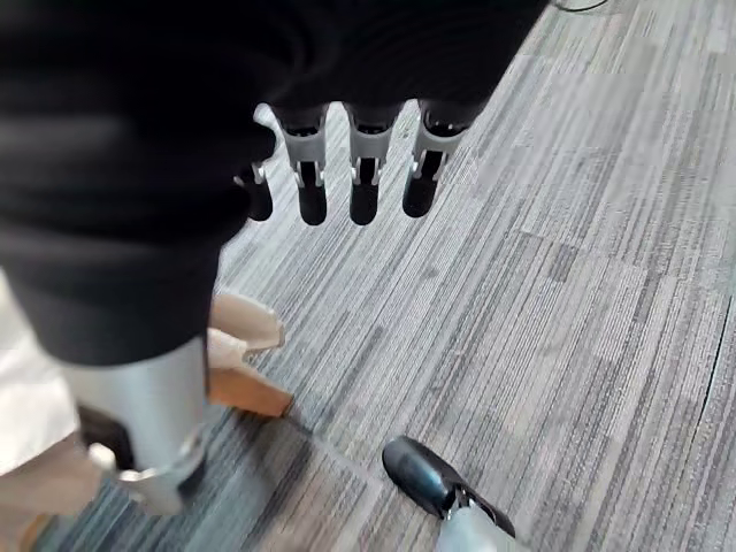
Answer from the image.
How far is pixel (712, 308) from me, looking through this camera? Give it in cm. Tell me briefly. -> Approximately 56.4cm.
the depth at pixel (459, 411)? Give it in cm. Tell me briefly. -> Roughly 59.4cm.
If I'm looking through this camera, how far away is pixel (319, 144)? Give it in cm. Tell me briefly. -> Around 15.6cm.
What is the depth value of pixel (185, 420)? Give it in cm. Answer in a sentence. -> That's 7.3cm.
